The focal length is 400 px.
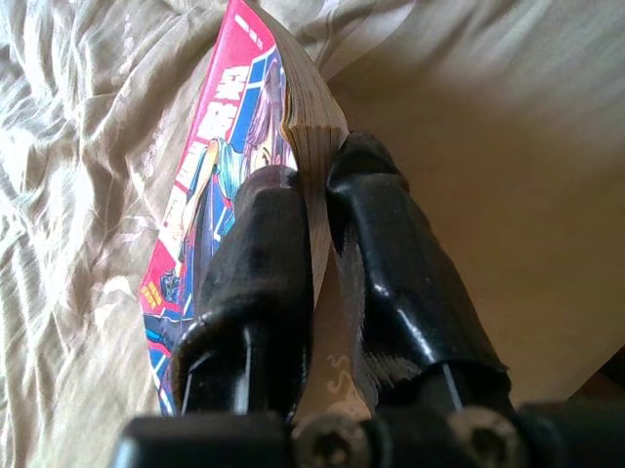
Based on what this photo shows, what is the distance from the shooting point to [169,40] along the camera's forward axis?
0.260 metres

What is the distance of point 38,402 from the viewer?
1.077 ft

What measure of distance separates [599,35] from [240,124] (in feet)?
0.424

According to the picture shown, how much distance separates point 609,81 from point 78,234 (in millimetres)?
337

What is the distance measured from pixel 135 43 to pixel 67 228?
0.154 meters

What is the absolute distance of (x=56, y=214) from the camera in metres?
0.325

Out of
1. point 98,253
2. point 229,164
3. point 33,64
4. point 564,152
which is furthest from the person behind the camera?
point 33,64

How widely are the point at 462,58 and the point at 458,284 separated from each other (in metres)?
0.113

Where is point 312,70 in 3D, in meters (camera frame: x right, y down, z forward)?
(0.001, -0.056, 0.137)

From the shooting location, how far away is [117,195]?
284 mm

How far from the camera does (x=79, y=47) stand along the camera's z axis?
32.5 centimetres

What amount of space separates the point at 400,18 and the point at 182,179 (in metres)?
0.144

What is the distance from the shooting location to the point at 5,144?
39.0cm

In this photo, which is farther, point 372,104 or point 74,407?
point 74,407

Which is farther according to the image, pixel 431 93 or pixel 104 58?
pixel 104 58

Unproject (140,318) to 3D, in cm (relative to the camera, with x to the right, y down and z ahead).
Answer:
(-11.6, 6.0, 26.6)

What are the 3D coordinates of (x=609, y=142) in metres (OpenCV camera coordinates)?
(0.101, -0.030, 0.130)

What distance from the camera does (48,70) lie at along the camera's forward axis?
0.351 metres

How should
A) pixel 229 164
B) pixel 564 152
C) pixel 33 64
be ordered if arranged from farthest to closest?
1. pixel 33 64
2. pixel 229 164
3. pixel 564 152

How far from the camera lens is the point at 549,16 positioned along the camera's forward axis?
13.6 cm

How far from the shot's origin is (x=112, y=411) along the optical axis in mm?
276

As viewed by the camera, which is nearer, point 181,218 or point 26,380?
point 181,218

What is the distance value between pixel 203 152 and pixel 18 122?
0.300 m
